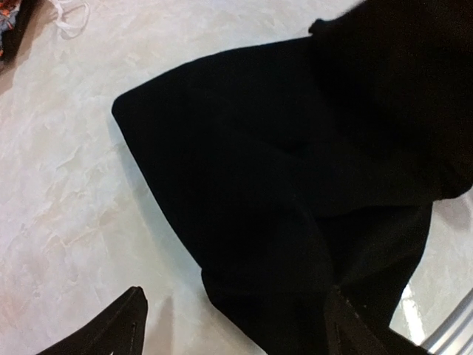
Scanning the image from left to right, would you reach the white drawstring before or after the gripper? before
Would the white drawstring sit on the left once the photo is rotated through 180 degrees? no
